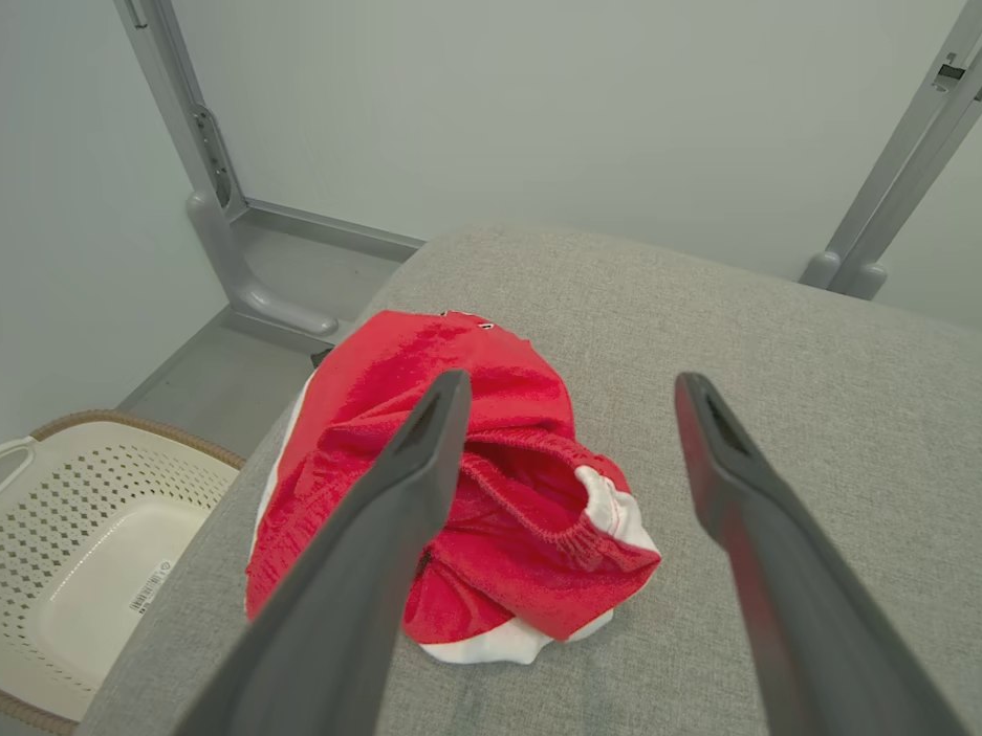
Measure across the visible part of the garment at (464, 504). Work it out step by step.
True size ≈ 14.5 cm
Edges: (434, 656), (501, 328)
Size in the image = √((501 − 434)² + (656 − 328)²) = 335 px
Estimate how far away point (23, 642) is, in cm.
49.5
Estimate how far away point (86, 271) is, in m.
0.526
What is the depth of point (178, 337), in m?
0.674
